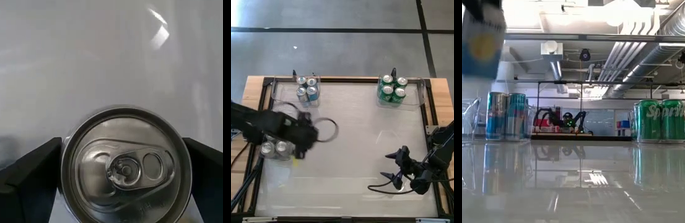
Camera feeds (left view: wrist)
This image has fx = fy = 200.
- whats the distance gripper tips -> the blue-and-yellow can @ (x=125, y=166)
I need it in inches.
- 1.0 inches
